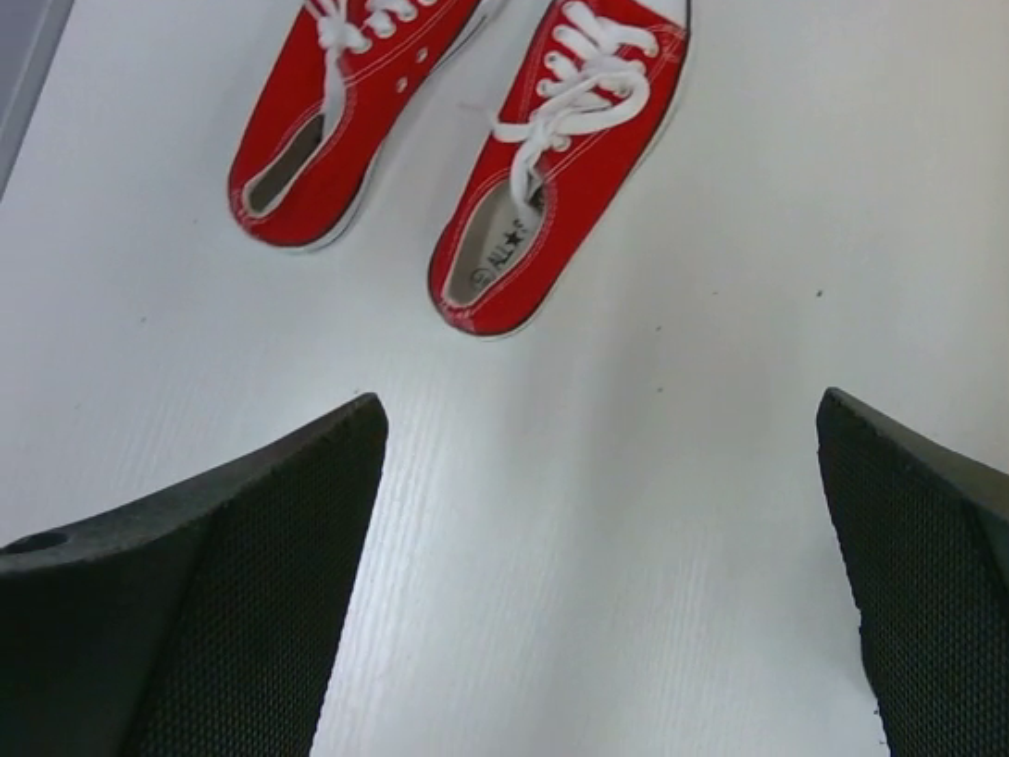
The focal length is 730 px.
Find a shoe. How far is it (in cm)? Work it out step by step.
Pixel: (589, 100)
Opposite edges: (501, 105), (634, 167)
Span in the image = √((634 − 501)² + (167 − 105)²) = 147 px
True span ≈ 7.6 cm
Distance from the camera = focal length × true span ÷ span in the image = 730 × 7.6 ÷ 147 = 37.7 cm
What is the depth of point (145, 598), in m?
0.07
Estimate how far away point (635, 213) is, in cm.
42.3
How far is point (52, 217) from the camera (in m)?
0.38
